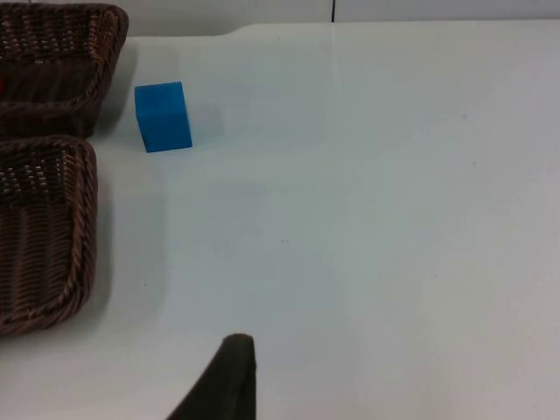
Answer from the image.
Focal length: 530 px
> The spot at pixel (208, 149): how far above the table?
0.0 inches
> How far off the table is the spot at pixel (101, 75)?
2.6 inches
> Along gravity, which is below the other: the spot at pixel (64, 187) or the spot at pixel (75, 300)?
the spot at pixel (64, 187)
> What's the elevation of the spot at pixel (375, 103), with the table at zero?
0.0 inches
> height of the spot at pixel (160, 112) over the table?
1.9 inches
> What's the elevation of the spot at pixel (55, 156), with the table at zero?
2.1 inches
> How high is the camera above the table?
15.1 inches
